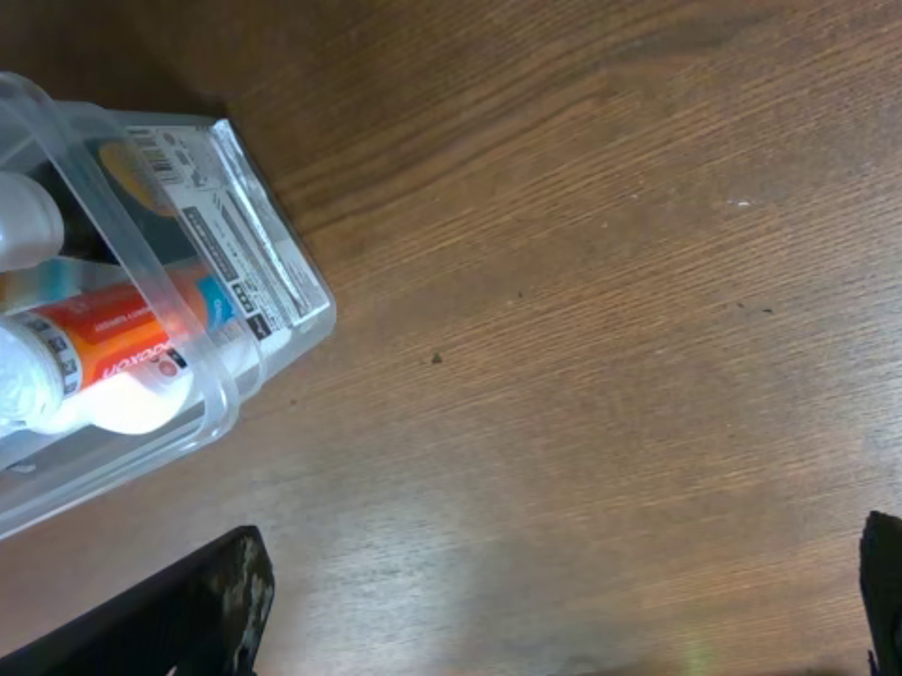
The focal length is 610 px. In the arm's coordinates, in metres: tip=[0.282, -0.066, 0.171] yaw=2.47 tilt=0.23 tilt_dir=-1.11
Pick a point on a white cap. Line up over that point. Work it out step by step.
White cap: at (2, 209)
Going straight down, the gripper lands at: (631, 283)
Gap right in the image ≈ -0.181 m
Gap up in the image ≈ 0.041 m
Image right, in the arm's axes = (cos(yaw), sin(yaw)) = (cos(2.47), sin(2.47)) = (-0.783, 0.622)
Image up, in the arm's axes = (-sin(yaw), cos(yaw)) = (-0.622, -0.783)
Move = gap right * image right + gap up * image up = -0.181 * (-0.783, 0.622) + 0.041 * (-0.622, -0.783) = (0.116, -0.145) m
New position = tip + move = (0.282, -0.066) + (0.116, -0.145) = (0.398, -0.211) m
Distance to move = sqrt(0.116^2 + (-0.145)^2) = 0.186 m
Lined up before moving (within 0.02 m)? 0.186 >= 0.02, so no
